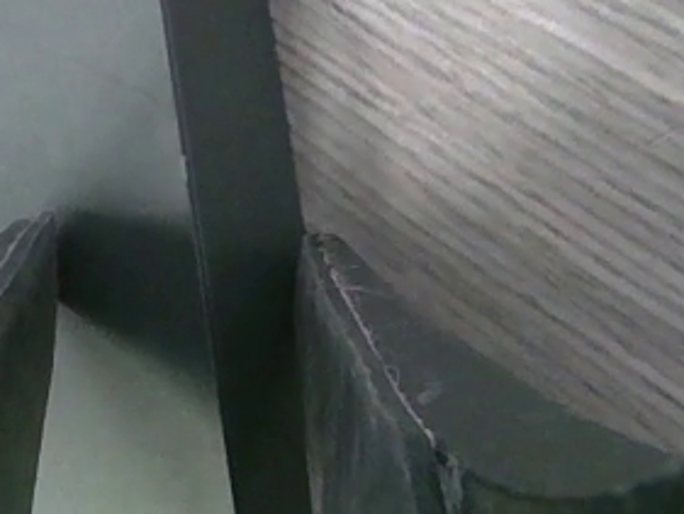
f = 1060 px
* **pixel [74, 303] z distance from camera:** 15 centimetres
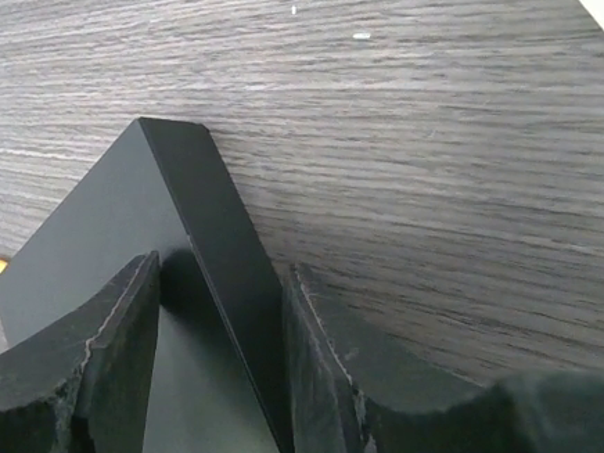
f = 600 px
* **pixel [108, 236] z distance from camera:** 16 centimetres
